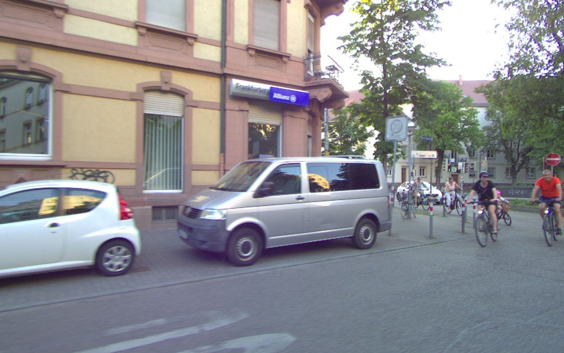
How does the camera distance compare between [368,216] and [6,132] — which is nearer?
[368,216]

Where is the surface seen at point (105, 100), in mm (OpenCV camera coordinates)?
(-4686, -1949, 9072)

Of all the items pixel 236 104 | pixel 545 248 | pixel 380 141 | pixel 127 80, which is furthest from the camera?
pixel 380 141

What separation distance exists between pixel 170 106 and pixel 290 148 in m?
4.24

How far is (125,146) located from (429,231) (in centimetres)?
857

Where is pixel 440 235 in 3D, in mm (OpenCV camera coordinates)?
(4180, 1488, 9437)

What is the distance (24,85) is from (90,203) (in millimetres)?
7045

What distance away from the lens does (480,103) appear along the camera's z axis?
191 feet

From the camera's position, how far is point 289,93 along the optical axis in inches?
458

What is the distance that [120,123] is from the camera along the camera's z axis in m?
9.31

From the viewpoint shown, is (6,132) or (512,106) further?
(512,106)

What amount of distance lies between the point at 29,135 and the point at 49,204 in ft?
30.7

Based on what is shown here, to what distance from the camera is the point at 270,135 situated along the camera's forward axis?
1690 centimetres

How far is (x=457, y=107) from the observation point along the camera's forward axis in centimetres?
5356

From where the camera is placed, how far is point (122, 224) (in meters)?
5.52

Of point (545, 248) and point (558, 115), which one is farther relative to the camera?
point (558, 115)

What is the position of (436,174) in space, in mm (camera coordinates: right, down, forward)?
(22713, -236, 52283)

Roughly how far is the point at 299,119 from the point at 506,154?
52267 mm

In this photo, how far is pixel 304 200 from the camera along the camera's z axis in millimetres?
6861

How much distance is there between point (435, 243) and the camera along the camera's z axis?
802cm

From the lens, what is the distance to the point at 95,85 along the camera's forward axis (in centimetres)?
890

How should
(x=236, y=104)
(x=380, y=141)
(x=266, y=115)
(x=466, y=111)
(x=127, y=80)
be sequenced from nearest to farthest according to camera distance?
(x=127, y=80)
(x=236, y=104)
(x=266, y=115)
(x=380, y=141)
(x=466, y=111)

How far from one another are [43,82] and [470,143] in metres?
51.0
